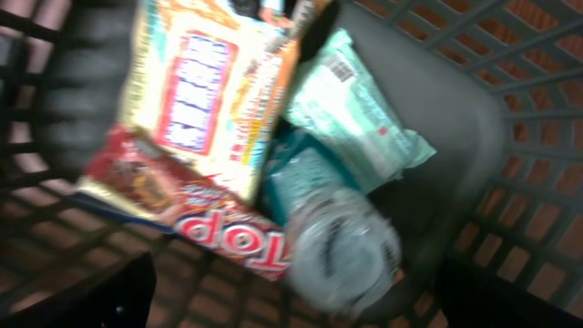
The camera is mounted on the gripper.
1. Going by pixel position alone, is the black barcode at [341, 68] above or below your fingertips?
above
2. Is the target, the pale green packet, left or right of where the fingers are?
right
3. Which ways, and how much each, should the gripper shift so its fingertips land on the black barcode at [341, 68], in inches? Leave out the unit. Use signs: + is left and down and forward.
(-1.4, -1.5, 6.4)
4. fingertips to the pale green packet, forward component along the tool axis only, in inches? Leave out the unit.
5.9
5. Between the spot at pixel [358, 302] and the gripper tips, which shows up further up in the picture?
the gripper tips
